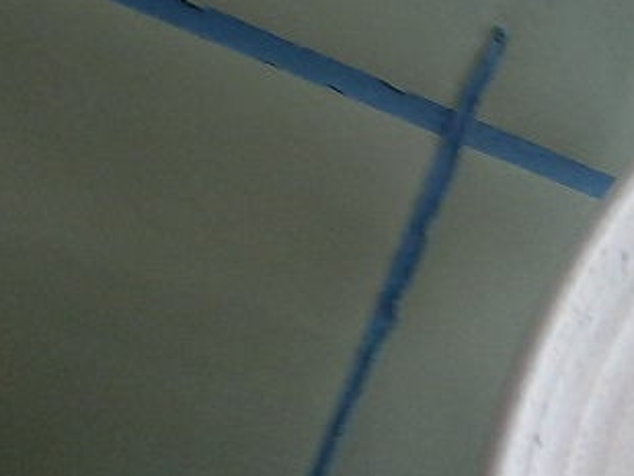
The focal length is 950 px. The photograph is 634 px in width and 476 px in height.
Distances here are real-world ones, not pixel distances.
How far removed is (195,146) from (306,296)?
0.206ft

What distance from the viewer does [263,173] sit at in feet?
1.031

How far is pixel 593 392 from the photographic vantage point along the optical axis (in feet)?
0.626

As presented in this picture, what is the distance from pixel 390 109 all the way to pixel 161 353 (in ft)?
0.361

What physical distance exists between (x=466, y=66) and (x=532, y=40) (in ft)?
0.091

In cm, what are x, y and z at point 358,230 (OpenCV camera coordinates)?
(1.4, -0.3, 32.7)

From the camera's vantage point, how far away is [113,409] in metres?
0.312

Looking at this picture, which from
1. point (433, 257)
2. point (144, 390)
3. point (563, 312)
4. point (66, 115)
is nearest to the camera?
point (563, 312)

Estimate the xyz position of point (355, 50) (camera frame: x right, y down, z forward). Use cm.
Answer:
(1.3, -6.3, 31.7)

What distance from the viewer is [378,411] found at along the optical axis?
33.8 centimetres

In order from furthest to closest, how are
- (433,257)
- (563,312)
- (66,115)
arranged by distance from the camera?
(433,257)
(66,115)
(563,312)

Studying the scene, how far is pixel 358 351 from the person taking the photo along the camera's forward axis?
0.333m

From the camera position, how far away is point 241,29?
0.305 m

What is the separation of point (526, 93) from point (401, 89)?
48mm

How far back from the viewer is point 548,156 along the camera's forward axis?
1.125ft

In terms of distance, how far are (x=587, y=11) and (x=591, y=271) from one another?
0.618 feet

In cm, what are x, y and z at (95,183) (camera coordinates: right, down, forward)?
(-6.8, -1.7, 29.9)

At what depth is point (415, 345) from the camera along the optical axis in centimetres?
33.9

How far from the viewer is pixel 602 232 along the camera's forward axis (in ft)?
0.578

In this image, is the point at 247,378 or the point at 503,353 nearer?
the point at 247,378

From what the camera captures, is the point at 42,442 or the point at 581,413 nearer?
the point at 581,413

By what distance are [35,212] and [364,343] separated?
0.382 ft

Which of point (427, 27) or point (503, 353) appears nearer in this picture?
point (427, 27)
